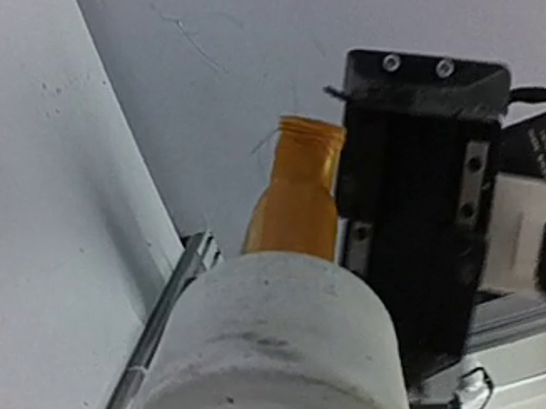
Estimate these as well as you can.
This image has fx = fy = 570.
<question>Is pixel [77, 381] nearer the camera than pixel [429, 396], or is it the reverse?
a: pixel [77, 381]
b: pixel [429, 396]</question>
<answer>b: pixel [429, 396]</answer>
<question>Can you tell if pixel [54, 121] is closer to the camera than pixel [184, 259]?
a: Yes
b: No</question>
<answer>a: Yes</answer>
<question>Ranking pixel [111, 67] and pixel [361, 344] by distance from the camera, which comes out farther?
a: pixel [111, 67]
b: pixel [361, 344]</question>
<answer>a: pixel [111, 67]</answer>
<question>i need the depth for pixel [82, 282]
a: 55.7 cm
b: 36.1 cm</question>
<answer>a: 55.7 cm</answer>
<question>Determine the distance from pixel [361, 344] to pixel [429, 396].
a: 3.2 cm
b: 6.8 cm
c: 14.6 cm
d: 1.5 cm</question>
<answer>c: 14.6 cm</answer>
